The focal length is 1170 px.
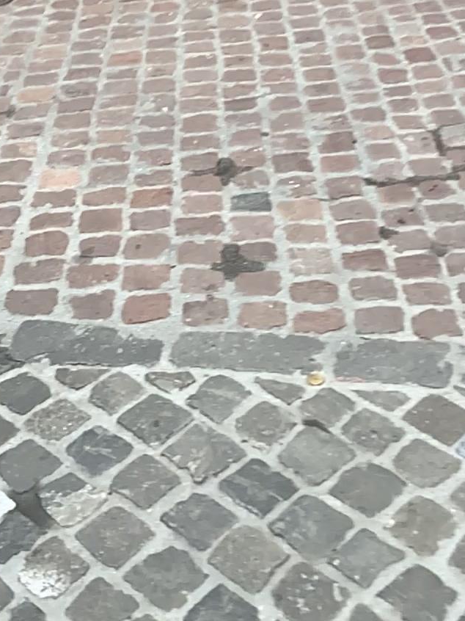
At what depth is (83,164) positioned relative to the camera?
2802mm

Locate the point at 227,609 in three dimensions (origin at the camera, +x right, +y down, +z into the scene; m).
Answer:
(-0.01, 0.43, 1.70)

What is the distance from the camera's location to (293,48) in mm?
3326

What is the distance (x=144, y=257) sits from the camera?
2433 mm

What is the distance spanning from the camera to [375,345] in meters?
2.14

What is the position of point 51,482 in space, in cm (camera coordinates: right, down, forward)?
(-30, 28, 191)

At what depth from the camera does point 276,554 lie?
5.81ft

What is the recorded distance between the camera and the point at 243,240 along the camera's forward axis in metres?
2.46

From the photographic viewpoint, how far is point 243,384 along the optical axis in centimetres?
207

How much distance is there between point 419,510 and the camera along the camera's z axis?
71.6 inches

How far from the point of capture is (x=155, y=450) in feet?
6.41
